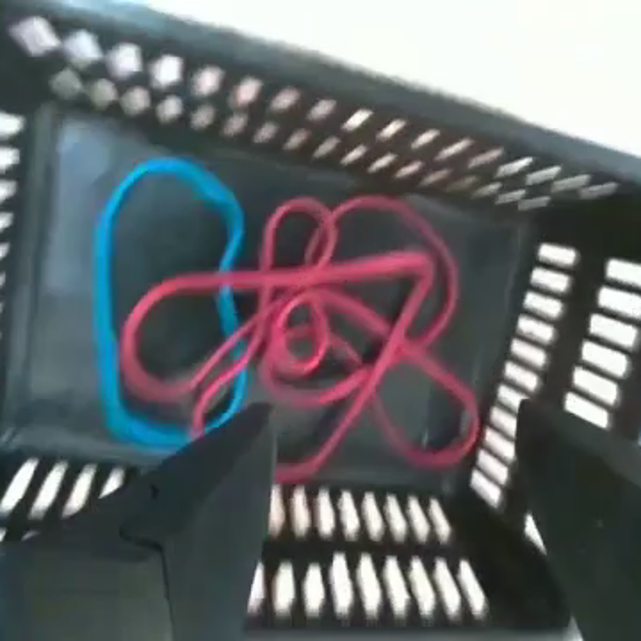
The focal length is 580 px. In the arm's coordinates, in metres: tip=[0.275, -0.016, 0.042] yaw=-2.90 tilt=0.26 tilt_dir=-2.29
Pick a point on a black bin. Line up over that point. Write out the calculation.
Black bin: pixel (0, 104)
Where the gripper would land: (347, 359)
Offset right in the image ≈ -0.073 m
Offset up in the image ≈ 0.061 m
Image right, in the arm's axes = (cos(yaw), sin(yaw)) = (cos(-2.90), sin(-2.90)) = (-0.971, -0.239)
Image up, in the arm's axes = (-sin(yaw), cos(yaw)) = (0.239, -0.971)
Move = offset right × image right + offset up × image up = -0.073 × (-0.971, -0.239) + 0.061 × (0.239, -0.971) = (0.085, -0.042) m
Target = tip + move = (0.275, -0.016) + (0.085, -0.042) = (0.360, -0.058) m
Distance to move = √(0.085² + (-0.042)²) = 0.095 m
Lined up to begin with (within 0.02 m)? 0.095 ≥ 0.02, so no
